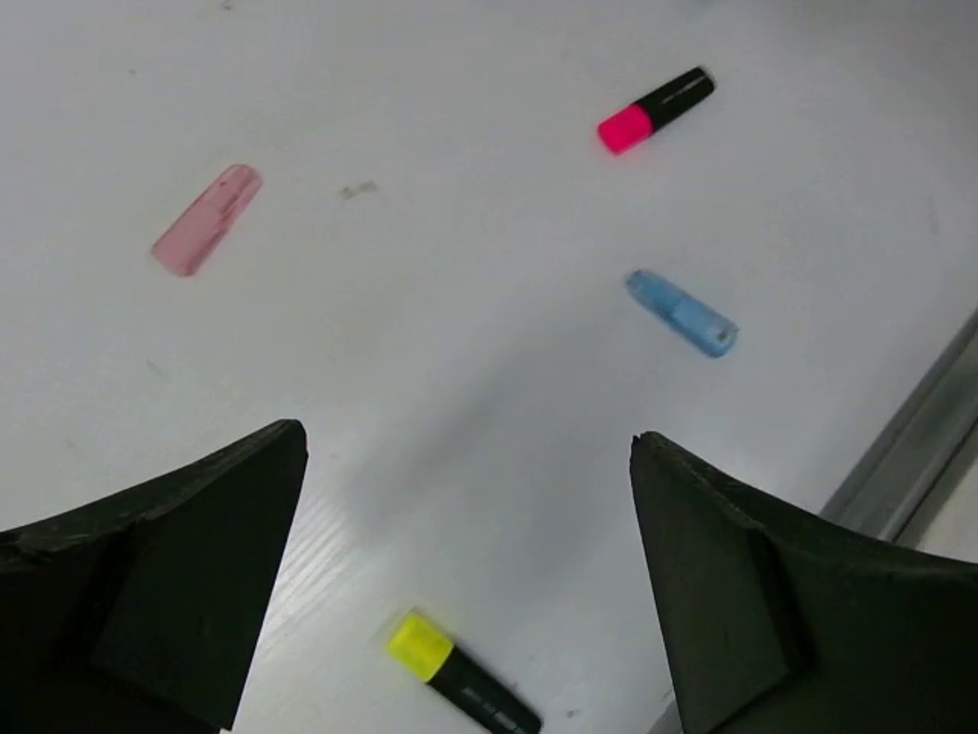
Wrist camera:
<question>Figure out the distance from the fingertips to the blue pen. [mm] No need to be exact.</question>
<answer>314 millimetres</answer>
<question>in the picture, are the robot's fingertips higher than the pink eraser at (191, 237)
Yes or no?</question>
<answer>no</answer>
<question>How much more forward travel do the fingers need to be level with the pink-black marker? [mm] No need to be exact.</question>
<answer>343 millimetres</answer>
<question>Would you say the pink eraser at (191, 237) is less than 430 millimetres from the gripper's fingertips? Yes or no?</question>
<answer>yes</answer>
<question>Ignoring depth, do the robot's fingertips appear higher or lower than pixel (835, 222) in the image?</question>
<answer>lower</answer>
